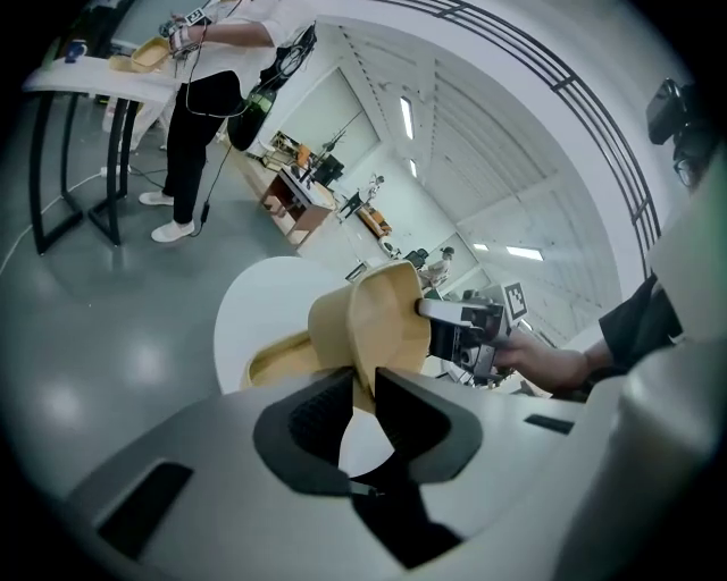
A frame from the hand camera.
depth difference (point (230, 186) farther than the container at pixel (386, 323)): 112.4 centimetres.
